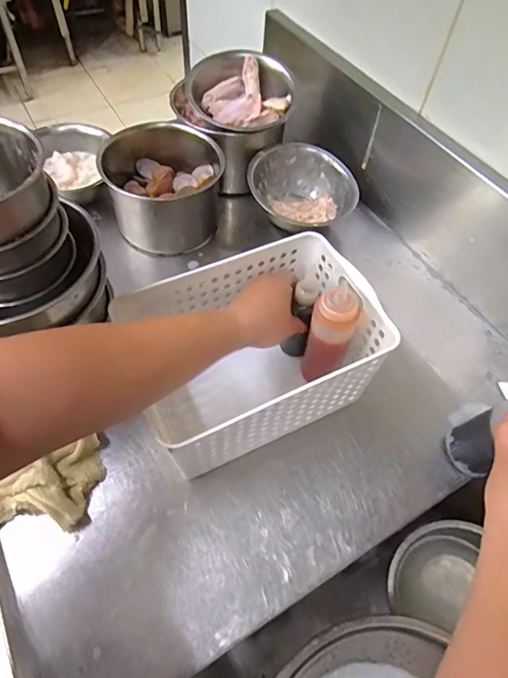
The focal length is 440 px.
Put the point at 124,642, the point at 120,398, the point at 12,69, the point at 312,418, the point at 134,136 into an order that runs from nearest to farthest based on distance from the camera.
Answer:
the point at 120,398, the point at 124,642, the point at 312,418, the point at 134,136, the point at 12,69

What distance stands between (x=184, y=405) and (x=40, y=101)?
2.528 m

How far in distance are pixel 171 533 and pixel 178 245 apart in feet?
1.405

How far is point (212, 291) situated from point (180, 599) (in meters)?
0.322

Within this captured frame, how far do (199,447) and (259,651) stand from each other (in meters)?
0.474

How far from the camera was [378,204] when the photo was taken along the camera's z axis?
0.744 metres

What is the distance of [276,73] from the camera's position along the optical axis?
722 millimetres

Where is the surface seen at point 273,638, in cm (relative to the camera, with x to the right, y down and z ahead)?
(3.1, 46.9, 69.6)

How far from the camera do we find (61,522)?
45.3 centimetres

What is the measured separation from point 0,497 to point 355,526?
1.221 feet

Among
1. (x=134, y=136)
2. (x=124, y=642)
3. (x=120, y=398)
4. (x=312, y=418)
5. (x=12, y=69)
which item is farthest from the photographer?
(x=12, y=69)

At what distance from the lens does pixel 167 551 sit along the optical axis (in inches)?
18.20

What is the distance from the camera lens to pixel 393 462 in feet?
1.729

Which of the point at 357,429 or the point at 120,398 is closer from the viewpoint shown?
the point at 120,398

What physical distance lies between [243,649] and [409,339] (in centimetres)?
53.6

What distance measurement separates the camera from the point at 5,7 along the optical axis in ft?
6.897

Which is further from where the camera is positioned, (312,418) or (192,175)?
(192,175)

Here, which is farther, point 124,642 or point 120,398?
point 124,642

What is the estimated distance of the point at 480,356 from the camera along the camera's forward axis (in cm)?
61.0

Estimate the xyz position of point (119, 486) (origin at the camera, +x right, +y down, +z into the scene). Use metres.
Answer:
(-0.150, 0.165, 0.496)

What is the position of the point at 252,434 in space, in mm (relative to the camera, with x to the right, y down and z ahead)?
(-2, 102, 474)

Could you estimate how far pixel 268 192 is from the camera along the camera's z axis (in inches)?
29.50

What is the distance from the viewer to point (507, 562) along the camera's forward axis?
0.324 meters
